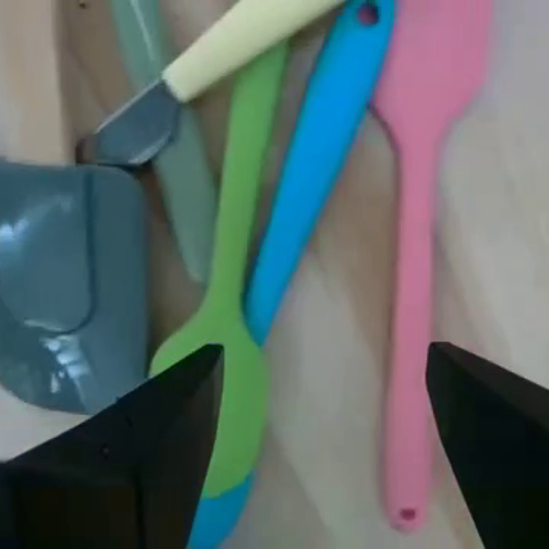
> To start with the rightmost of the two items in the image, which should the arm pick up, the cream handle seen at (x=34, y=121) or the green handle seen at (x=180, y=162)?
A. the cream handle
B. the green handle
B
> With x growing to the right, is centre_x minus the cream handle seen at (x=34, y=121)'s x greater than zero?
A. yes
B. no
A
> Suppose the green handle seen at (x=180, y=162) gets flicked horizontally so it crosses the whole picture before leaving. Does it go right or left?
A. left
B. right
B
